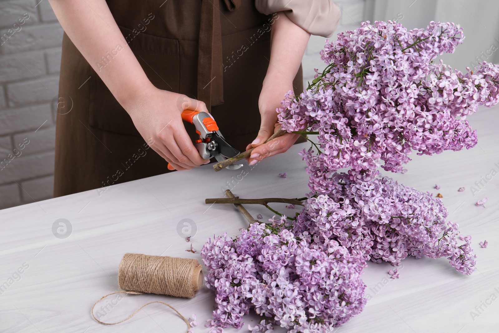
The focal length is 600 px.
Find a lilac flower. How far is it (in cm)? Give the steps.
Position in the image: (388, 99)
Edge pixels: (281, 128), (498, 66)
Size in the image = sqrt((498 - 281)^2 + (128 - 66)^2) = 226 px
True size ≈ 28.1 cm
Distance = focal length * true size / size in the image = 600 * 28.1 / 226 = 74.6 cm
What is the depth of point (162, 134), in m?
0.907
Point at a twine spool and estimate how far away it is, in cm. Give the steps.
Position in the image: (157, 279)
Edge pixels: (94, 304), (202, 274)
Size in the image = sqrt((202 - 94)^2 + (304 - 274)^2) = 112 px
True size ≈ 14.4 cm
Distance = focal length * true size / size in the image = 600 * 14.4 / 112 = 77.1 cm
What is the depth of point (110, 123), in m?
1.146
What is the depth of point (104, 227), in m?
0.904
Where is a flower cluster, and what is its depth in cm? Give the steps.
Position in the image: (384, 221)
Edge pixels: (306, 202), (469, 242)
Size in the image = sqrt((469 - 306)^2 + (242 - 202)^2) = 168 px
True size ≈ 22.0 cm
Distance = focal length * true size / size in the image = 600 * 22.0 / 168 = 78.6 cm
